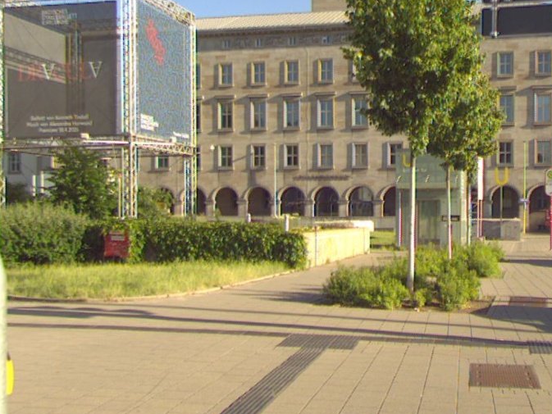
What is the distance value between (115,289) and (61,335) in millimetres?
4034

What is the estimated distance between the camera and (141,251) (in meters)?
22.0

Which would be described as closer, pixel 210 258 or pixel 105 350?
pixel 105 350

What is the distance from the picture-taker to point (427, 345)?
924 centimetres

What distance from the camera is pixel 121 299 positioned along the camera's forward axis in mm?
13521

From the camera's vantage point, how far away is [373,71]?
1370 cm

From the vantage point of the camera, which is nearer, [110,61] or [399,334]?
[399,334]

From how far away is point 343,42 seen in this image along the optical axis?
13.0m

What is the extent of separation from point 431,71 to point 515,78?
66.2 metres

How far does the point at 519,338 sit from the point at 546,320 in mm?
1566

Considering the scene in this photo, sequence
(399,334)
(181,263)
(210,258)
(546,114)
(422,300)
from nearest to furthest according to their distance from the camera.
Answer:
1. (399,334)
2. (422,300)
3. (181,263)
4. (210,258)
5. (546,114)

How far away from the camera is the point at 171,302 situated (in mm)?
12958

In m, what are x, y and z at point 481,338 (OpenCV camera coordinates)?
(2.49, 1.53, 9.62)

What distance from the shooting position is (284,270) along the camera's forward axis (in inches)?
755

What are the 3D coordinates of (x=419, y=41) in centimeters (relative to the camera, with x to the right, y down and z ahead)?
(235, -258, 1309)

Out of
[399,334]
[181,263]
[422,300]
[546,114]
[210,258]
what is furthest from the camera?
[546,114]

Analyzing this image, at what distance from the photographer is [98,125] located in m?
26.7

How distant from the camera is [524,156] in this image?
249 ft

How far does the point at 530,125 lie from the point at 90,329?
70865 millimetres

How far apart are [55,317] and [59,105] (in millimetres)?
16840

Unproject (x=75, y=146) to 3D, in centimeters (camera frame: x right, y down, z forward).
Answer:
(-665, -195, 2785)

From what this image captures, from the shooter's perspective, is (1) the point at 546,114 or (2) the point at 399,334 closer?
(2) the point at 399,334

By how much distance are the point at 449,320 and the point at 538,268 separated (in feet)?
36.7
